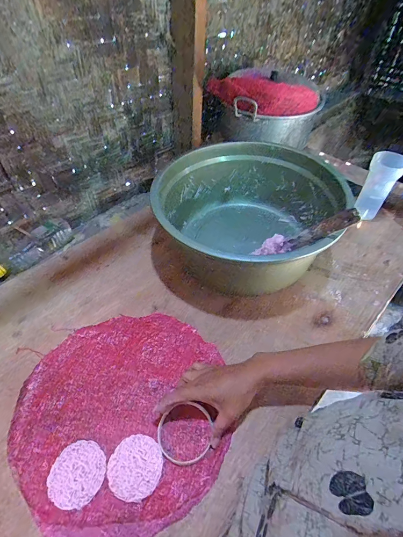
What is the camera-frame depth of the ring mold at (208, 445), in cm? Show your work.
Opposite edges: (185, 402), (184, 466)
True span parallel to the image plane ≈ 10.2 cm
Span in the image = √((185 − 184)² + (466 − 402)²) = 64 px
Focal length ≈ 300 px
Distance = focal length × true span ÷ span in the image = 300 × 10.2 ÷ 64 = 47.8 cm
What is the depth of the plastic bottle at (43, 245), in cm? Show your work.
Opposite edges: (6, 263), (69, 224)
True span parallel to the image plane ≈ 20.6 cm
Span in the image = √((69 − 6)² + (263 − 224)²) = 74 px
Distance = focal length × true span ÷ span in the image = 300 × 20.6 ÷ 74 = 83.5 cm
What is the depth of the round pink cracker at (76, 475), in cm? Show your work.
Opposite edges: (77, 440), (77, 510)
True span parallel to the image plane ≈ 10.2 cm
Span in the image = 510 − 440 = 70 px
Distance = focal length × true span ÷ span in the image = 300 × 10.2 ÷ 70 = 43.7 cm
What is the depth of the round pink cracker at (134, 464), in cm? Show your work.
Opposite edges: (134, 434), (134, 502)
True span parallel to the image plane ≈ 10.1 cm
Span in the image = 502 − 434 = 68 px
Distance = focal length × true span ÷ span in the image = 300 × 10.1 ÷ 68 = 44.6 cm
